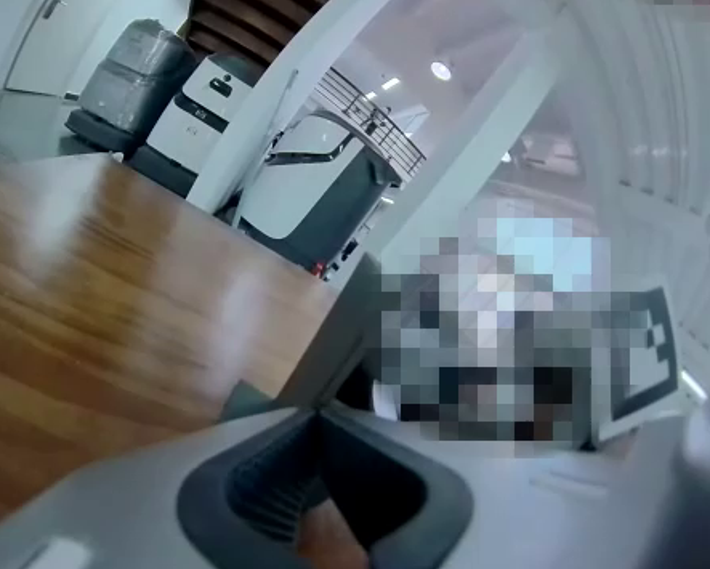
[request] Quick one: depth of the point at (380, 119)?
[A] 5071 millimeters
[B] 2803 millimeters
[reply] [A]
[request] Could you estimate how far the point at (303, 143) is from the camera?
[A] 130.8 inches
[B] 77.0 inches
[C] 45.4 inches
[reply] [C]
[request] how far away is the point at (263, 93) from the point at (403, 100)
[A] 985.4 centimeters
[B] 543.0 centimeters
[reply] [B]
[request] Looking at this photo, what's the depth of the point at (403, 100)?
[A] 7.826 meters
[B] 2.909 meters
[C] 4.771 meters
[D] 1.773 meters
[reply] [C]
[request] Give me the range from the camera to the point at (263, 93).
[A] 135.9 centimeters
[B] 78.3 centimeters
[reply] [B]
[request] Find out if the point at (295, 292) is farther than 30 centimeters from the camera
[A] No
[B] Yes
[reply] [B]
